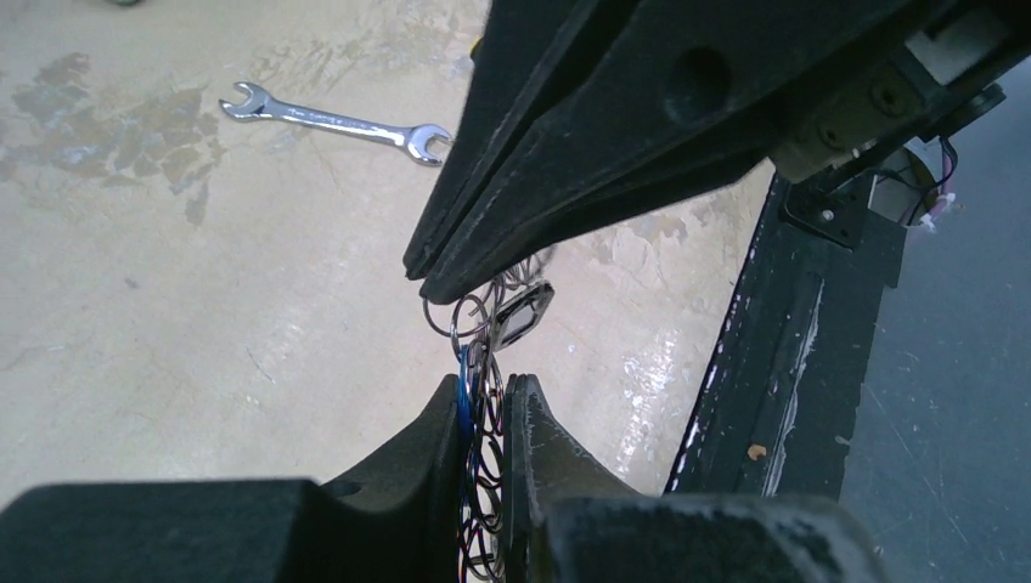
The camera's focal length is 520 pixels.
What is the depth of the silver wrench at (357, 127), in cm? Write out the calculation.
Actual span ≈ 14.2 cm
Endpoints: (242, 102), (429, 144)
Apparent span = sqrt((429 - 242)^2 + (144 - 102)^2) = 192 px
Distance from the camera = focal length * actual span / apparent span = 520 * 14.2 / 192 = 38.5 cm
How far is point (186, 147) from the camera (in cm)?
37.3
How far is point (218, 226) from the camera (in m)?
0.356
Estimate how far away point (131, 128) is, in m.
0.371
